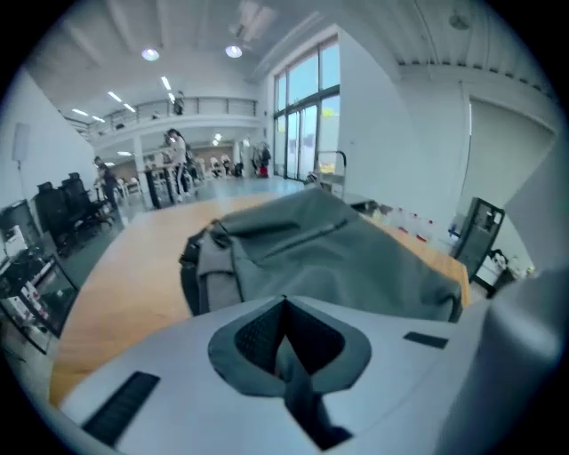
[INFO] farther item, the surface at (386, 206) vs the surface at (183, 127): the surface at (183, 127)
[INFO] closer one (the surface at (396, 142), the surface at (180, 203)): the surface at (396, 142)
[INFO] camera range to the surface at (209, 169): 6.58 m
